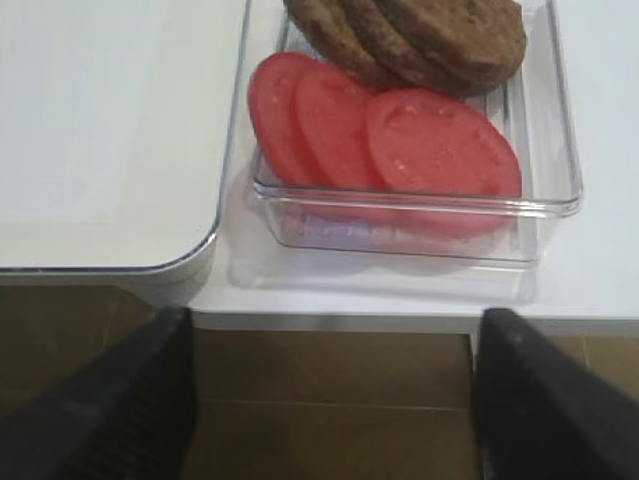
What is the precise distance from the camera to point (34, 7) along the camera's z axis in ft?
1.368

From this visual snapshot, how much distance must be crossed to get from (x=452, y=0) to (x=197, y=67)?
5.71 inches

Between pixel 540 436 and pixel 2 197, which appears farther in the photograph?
pixel 2 197

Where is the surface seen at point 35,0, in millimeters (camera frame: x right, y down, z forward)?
(-174, -147, 421)

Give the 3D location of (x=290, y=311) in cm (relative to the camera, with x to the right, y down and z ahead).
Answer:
(-1.3, 3.2, 30.0)

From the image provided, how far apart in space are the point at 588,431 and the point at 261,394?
1060mm

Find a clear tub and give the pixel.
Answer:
(554, 73)

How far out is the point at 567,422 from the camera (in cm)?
8.2

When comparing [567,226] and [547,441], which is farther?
[567,226]

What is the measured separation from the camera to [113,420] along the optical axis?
8.7 centimetres

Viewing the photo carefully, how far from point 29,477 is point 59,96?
345mm

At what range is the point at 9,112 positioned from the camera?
370 mm

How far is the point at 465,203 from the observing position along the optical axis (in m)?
0.268

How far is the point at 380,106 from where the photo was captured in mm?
313

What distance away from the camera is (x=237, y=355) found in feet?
3.750

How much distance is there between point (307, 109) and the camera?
0.291m

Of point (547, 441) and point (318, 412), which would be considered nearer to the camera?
point (547, 441)

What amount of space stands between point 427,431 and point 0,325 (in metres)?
0.722
